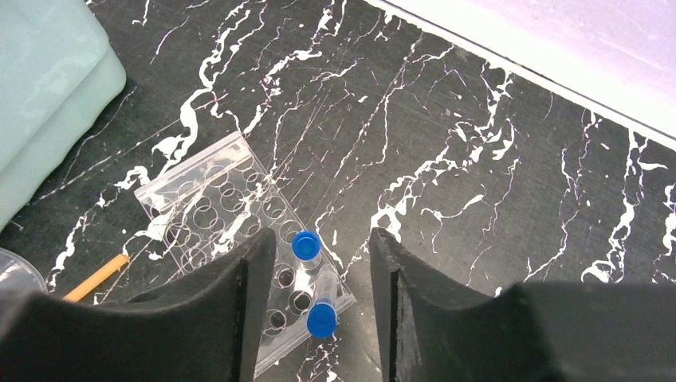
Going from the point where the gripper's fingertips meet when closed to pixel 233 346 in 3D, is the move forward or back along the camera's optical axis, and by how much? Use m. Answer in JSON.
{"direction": "back", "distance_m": 0.060}

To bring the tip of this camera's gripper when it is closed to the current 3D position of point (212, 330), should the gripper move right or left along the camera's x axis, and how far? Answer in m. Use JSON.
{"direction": "left", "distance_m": 0.019}

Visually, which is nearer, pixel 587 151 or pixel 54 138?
pixel 54 138

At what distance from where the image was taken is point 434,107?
28.0 cm

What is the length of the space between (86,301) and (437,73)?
309 millimetres

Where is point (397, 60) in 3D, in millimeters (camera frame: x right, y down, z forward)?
(49, -113, 290)

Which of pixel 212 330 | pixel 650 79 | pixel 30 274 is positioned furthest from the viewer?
pixel 650 79

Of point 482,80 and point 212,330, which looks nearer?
point 212,330

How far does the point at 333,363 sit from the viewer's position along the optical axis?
0.732 feet

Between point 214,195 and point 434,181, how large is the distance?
0.535ft

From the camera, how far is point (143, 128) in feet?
0.853

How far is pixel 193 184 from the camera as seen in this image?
0.812 feet

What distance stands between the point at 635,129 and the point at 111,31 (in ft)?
1.452

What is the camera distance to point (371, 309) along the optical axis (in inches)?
9.20

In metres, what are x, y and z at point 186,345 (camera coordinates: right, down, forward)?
(-0.027, 0.027, 0.061)

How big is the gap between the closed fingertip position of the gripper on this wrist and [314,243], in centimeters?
0.8

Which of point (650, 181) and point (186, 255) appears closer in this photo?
point (186, 255)

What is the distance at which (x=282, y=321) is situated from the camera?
0.734 feet

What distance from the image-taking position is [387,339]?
0.100 meters

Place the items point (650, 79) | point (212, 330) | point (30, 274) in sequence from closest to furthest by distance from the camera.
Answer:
point (212, 330), point (30, 274), point (650, 79)

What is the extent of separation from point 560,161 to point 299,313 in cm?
23.3

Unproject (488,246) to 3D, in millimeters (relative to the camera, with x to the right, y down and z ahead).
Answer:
(109, 38, 251)

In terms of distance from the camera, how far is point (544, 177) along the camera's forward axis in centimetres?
26.8

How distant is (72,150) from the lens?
0.252 meters

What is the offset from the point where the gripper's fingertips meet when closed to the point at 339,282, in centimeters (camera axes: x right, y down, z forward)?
(0.9, 4.2, 8.8)

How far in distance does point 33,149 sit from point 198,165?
0.097 metres

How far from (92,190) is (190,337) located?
0.237 metres
